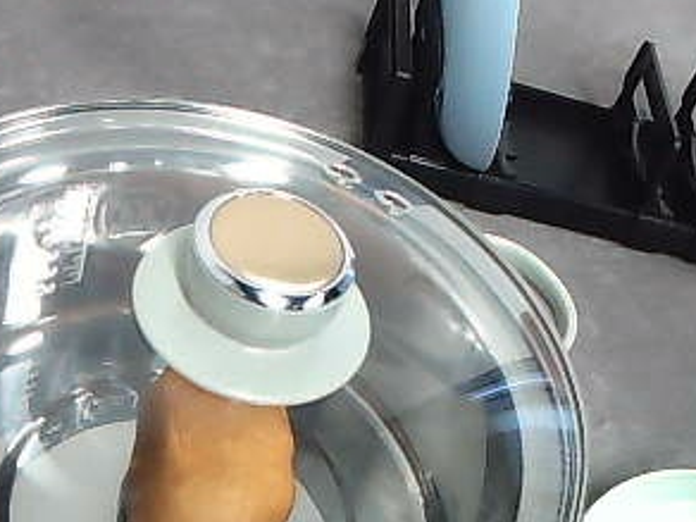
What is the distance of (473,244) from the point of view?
0.417 metres

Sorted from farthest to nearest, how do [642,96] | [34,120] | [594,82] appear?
[594,82], [642,96], [34,120]

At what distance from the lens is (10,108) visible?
23.96 inches

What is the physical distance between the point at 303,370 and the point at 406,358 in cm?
13.6

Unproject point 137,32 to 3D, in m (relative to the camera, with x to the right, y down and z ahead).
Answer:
(-0.128, -0.138, 0.689)

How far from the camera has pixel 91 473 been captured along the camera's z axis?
42.6 cm

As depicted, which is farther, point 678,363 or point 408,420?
point 678,363

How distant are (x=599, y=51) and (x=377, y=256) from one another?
48.7cm

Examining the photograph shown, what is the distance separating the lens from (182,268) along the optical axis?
0.310m

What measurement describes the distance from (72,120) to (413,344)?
0.497 feet

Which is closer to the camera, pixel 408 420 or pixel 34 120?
pixel 34 120

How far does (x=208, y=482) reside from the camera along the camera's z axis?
353 mm

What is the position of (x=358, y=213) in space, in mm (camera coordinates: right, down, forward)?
(4, -18, 415)

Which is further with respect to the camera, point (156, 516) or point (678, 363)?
point (678, 363)

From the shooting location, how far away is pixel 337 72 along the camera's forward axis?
0.723 metres

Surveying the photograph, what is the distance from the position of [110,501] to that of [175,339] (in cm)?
14.8

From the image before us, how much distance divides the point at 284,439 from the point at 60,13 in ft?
1.303

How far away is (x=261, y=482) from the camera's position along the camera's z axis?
360 millimetres

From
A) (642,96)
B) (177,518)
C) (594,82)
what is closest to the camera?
(177,518)

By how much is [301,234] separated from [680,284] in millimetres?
427

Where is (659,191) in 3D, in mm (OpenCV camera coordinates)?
(196, -44, 679)

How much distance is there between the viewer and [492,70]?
56.7 cm

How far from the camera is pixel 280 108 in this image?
678 millimetres
